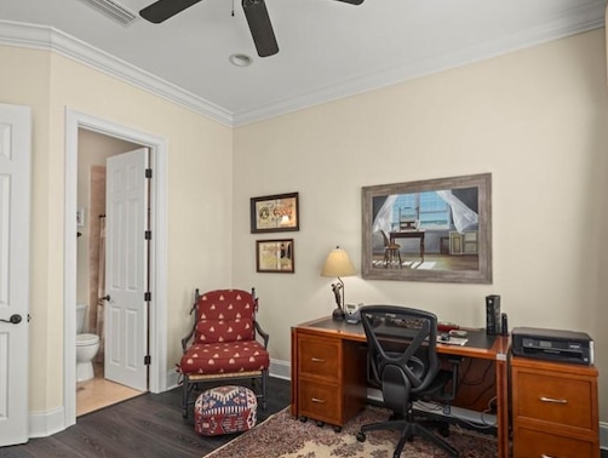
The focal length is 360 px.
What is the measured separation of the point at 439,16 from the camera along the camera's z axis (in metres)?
2.54

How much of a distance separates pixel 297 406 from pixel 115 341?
2127 mm

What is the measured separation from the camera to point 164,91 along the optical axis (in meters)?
3.57

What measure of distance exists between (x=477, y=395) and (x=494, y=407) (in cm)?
13

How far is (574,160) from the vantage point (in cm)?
247

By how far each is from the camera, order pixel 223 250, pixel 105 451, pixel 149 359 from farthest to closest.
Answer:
pixel 223 250, pixel 149 359, pixel 105 451

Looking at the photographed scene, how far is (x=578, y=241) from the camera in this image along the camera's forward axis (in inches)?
95.0

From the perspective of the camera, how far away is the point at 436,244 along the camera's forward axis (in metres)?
2.90

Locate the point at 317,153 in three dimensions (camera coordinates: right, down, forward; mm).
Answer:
(144, -750, 3643)

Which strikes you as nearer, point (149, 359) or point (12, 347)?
point (12, 347)

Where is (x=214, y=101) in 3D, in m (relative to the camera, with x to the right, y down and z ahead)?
(-0.95, -1.36, 3.94)

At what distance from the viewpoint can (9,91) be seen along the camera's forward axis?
2.69 m

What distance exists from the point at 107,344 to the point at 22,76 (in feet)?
8.44

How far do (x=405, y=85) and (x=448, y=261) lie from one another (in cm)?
158

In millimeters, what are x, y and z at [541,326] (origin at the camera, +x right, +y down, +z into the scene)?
(1707, 703, 2490)

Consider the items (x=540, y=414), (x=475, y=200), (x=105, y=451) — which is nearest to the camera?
(x=540, y=414)

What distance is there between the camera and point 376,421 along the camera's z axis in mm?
2727

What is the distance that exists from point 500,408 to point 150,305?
9.90 feet

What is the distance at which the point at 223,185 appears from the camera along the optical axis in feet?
13.8

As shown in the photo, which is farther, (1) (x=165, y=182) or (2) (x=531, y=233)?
(1) (x=165, y=182)

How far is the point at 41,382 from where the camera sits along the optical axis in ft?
8.46

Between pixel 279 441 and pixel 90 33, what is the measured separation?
10.8 feet

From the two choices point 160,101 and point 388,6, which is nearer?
point 388,6
